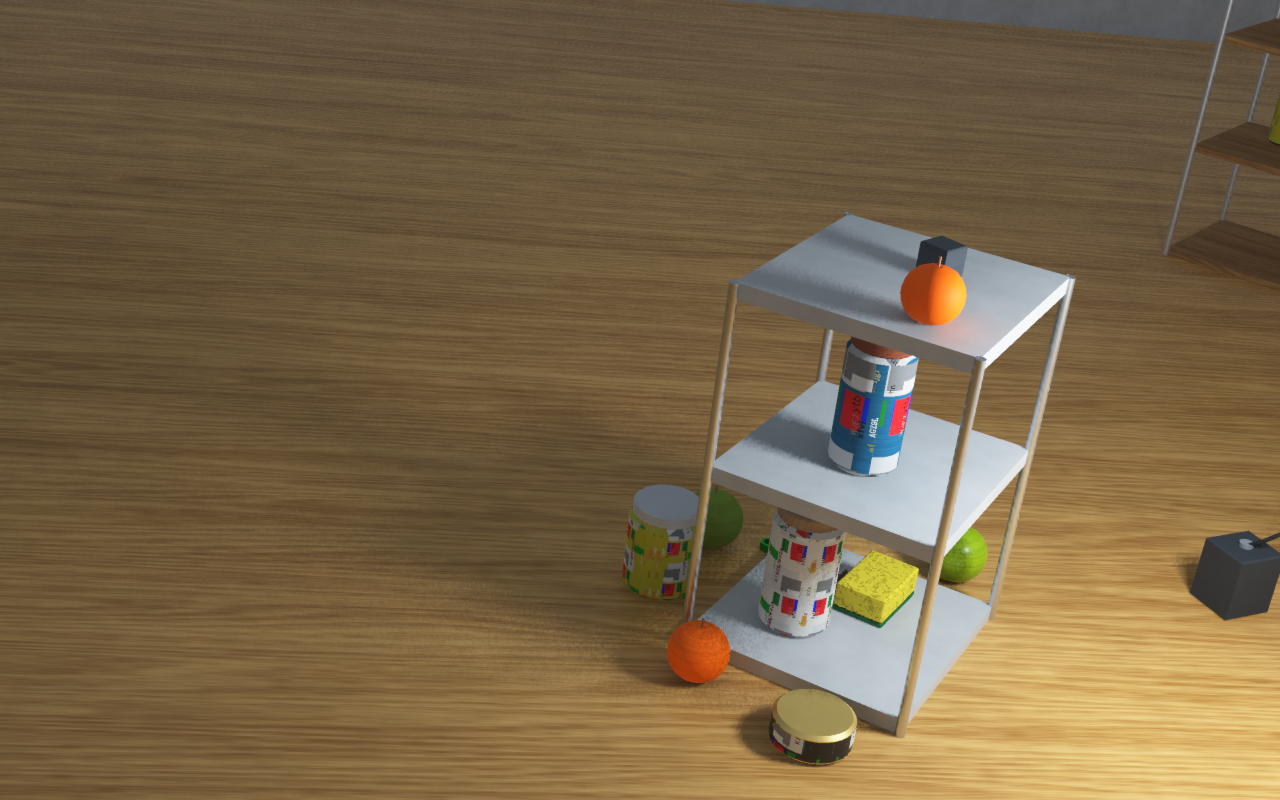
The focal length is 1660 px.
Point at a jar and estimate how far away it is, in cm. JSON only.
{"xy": [871, 408], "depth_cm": 166.7}
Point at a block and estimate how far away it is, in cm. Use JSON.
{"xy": [944, 248], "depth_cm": 165.4}
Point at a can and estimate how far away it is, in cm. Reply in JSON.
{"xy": [812, 726], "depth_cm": 162.4}
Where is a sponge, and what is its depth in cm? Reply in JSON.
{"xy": [875, 589], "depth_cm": 182.9}
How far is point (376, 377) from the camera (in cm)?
229.4
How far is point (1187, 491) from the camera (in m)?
2.244
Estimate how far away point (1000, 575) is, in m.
1.872
